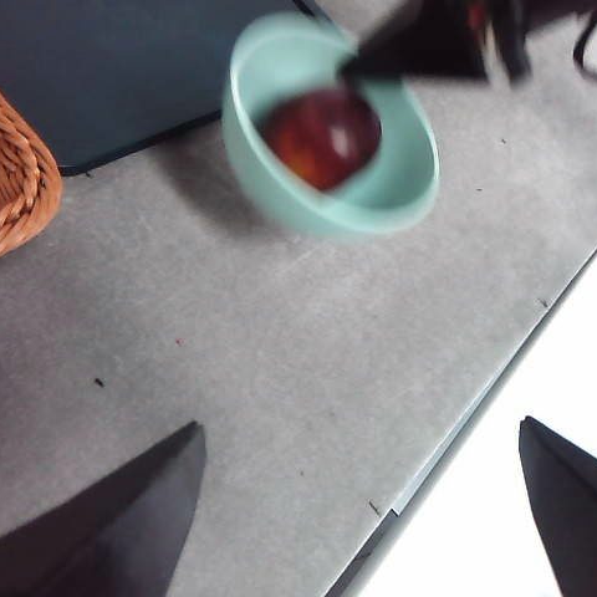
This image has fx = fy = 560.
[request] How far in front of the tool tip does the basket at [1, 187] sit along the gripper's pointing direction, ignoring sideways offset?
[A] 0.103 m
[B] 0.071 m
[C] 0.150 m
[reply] C
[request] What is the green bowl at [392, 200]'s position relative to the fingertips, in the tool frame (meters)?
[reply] 0.016 m right / 0.007 m up / 0.237 m forward
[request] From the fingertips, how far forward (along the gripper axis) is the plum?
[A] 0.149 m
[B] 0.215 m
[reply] B
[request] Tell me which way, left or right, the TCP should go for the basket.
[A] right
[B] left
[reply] B
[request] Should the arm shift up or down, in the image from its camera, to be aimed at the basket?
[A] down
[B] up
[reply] B
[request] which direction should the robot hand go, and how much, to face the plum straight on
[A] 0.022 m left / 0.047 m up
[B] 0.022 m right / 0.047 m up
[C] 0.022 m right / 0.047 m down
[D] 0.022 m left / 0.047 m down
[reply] A
